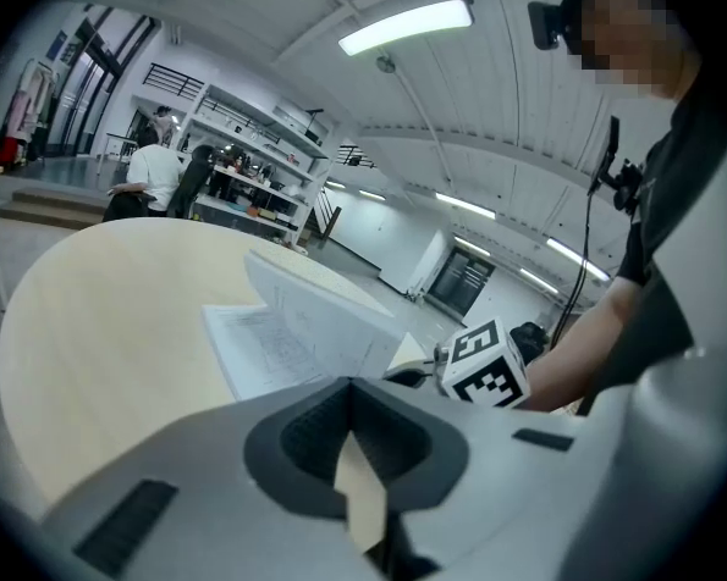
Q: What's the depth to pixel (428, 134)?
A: around 158.9cm
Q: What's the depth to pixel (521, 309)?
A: around 333.7cm
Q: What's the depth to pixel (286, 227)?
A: around 192.4cm
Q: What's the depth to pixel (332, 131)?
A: around 182.3cm
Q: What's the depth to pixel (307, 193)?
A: around 198.9cm
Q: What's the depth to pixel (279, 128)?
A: around 139.0cm
